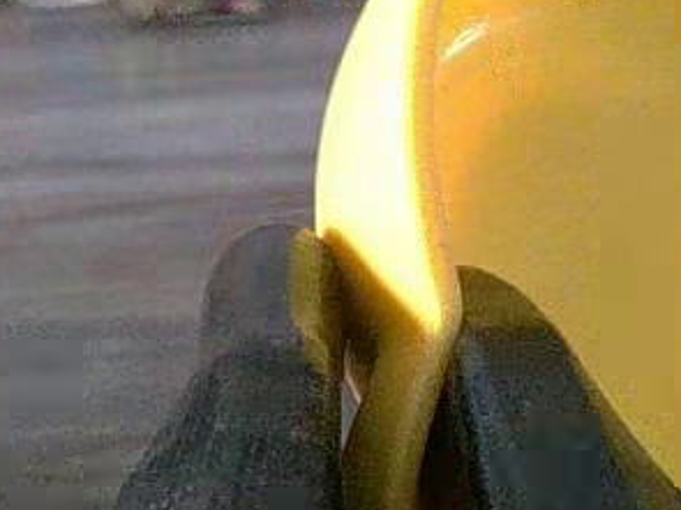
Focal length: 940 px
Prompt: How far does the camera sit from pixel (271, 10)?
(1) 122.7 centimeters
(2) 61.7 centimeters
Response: 2

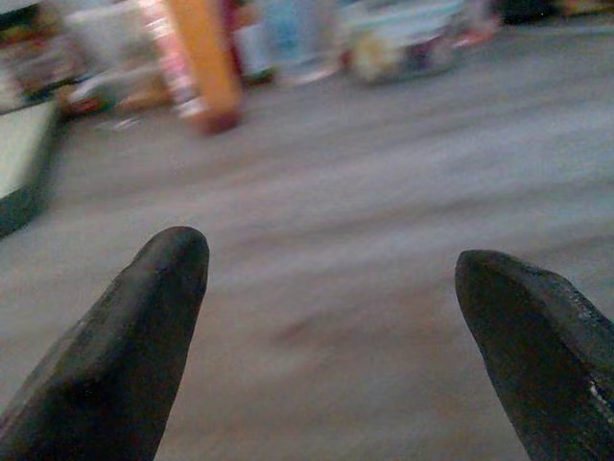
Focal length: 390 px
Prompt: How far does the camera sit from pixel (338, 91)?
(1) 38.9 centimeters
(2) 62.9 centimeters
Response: 1

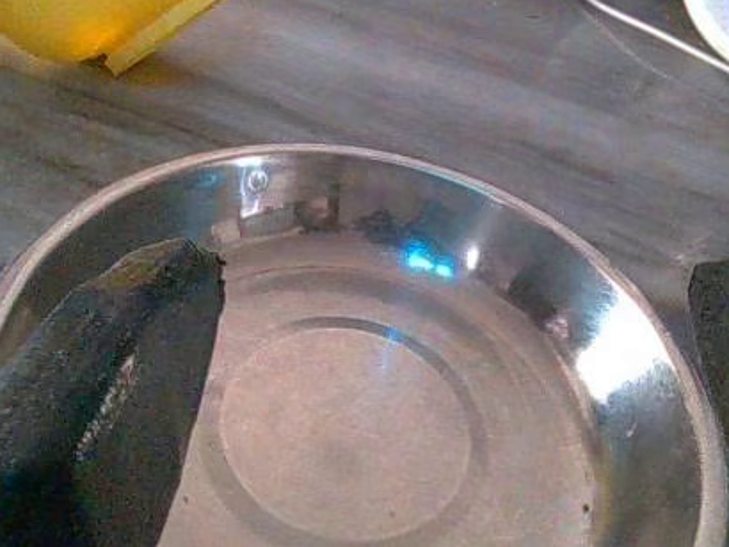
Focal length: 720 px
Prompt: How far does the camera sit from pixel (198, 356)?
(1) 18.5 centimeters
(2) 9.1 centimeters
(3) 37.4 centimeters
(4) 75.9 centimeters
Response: 2

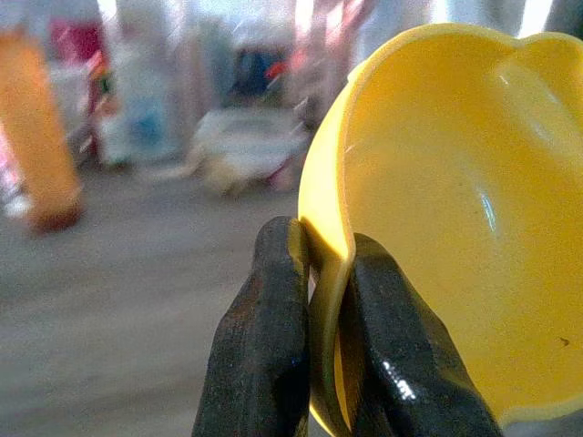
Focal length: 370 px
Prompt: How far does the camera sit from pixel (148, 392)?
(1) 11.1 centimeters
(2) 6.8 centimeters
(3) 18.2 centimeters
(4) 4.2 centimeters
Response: 3

